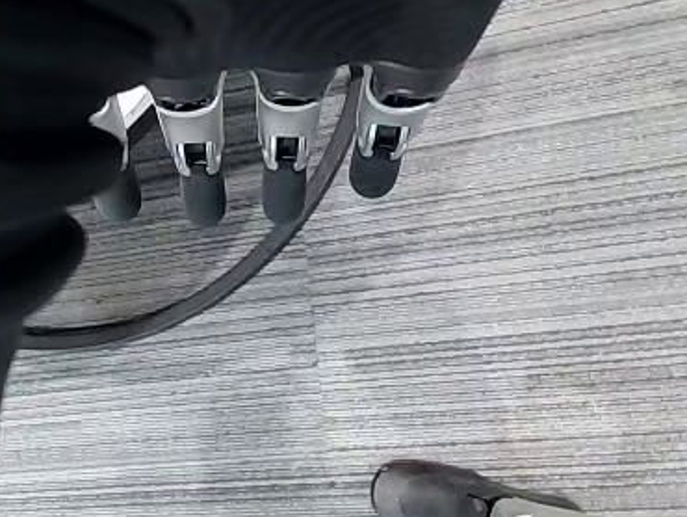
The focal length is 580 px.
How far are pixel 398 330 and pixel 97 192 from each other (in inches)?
20.90

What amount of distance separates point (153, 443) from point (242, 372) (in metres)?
0.118

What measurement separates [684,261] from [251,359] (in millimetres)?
403

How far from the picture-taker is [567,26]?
60.6 centimetres

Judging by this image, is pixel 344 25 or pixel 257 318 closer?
pixel 344 25

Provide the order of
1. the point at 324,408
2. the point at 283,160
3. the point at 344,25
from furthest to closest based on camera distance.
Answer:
the point at 324,408 → the point at 283,160 → the point at 344,25

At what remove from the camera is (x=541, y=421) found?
57.3cm

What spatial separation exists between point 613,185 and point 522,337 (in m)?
0.163

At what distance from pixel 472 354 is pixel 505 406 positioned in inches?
2.08

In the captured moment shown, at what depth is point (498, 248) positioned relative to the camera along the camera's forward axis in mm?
588

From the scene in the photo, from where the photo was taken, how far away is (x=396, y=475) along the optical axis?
55.4 cm

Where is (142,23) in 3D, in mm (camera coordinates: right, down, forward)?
(-23, -27, 63)

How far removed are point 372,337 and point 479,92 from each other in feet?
0.870

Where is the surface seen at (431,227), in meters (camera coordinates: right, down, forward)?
(0.084, -0.031, 0.594)

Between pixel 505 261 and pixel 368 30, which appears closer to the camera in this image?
pixel 368 30

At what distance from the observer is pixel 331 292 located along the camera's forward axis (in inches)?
23.38

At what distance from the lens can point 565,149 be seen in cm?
59.3

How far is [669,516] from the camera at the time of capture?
1.849 feet

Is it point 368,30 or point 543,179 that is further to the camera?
point 543,179

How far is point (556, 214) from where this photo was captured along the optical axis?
587 millimetres

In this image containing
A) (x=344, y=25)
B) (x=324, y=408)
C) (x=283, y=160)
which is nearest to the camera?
(x=344, y=25)

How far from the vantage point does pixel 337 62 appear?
0.312ft

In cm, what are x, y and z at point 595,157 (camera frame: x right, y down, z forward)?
(23.0, -9.6, 59.0)
